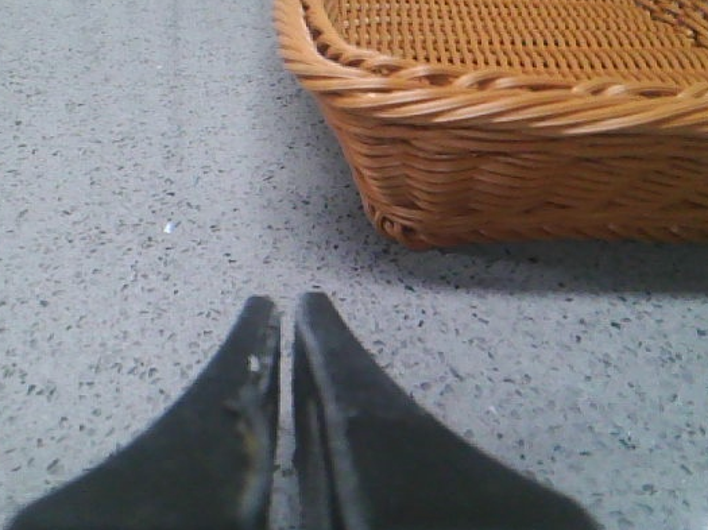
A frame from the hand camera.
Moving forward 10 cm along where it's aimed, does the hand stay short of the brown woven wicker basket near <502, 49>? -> yes
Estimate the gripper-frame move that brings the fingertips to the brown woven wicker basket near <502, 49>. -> Move the gripper 10.5 cm right, 2.1 cm up and 21.8 cm forward.
